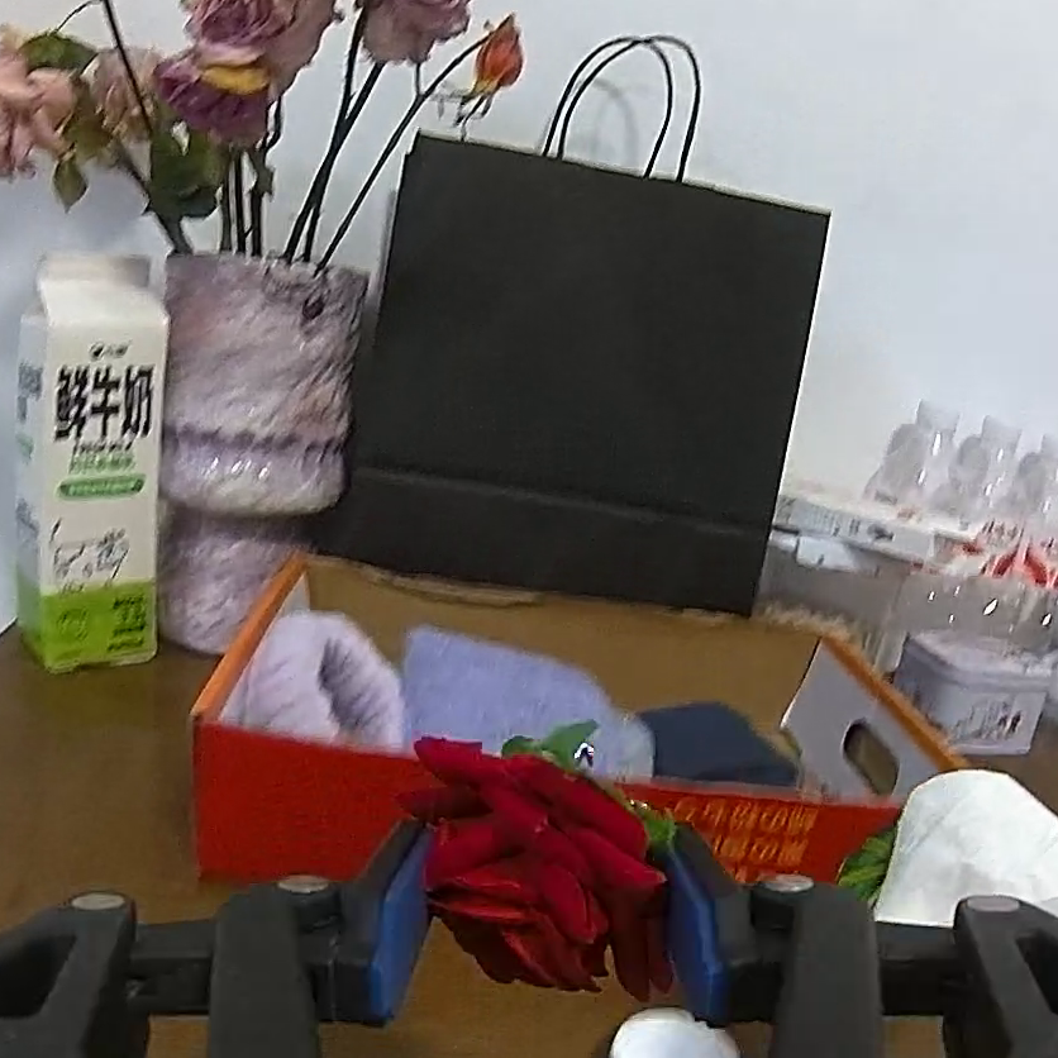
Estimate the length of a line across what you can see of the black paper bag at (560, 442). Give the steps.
Actual size ≈ 25.4 cm
Edge pixels: (530, 590), (616, 170)
Size in pixels = sqrt((616 - 530)^2 + (590 - 170)^2) = 429 px
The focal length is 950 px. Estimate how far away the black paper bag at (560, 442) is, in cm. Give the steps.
Depth = focal length * actual size / size in pixels = 950 * 25.4 / 429 = 56.2 cm
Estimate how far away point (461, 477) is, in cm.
54.4
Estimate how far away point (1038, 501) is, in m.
0.69
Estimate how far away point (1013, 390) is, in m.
0.68
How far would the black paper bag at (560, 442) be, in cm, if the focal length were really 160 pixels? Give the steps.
Depth = focal length * actual size / size in pixels = 160 * 25.4 / 429 = 9.5 cm
